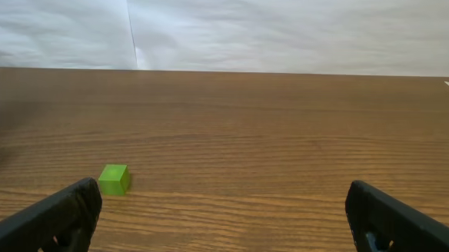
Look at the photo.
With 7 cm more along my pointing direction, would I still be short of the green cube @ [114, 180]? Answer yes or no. yes
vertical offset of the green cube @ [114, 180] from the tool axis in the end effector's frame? down 13.7 cm
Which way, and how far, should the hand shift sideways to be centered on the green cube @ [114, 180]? left 13.3 cm
